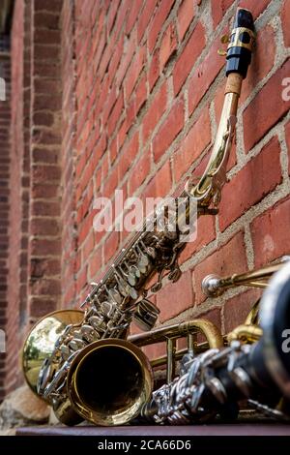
The weathered brick at column 251, row 183 is at a depth of 5 feet.
For the brass bell of saxophone at column 44, row 343 versus the trumpet bell at column 109, row 381, closer to the camera is the trumpet bell.
The brass instrument at column 131, row 286 lies at roughly 5 feet from the camera.
The z-distance from the camera to the spot at column 158, row 243 is 5 feet.
The distance from the weathered brick at column 251, row 183 to the trumpet bell at column 109, row 381 is 1 foot.
